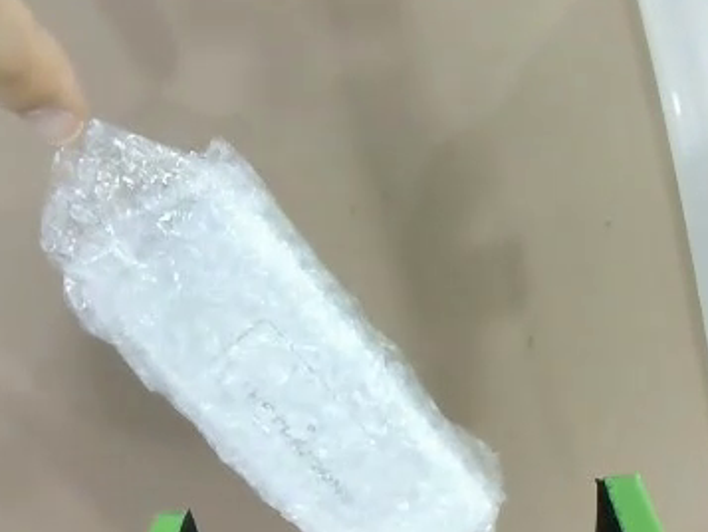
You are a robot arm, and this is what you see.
depth of the spot at (552, 396)	294 millimeters
the spot at (215, 503) to the spot at (92, 435) straight line	56 millimeters
the spot at (215, 503) or the spot at (207, 155) nearer camera	the spot at (207, 155)
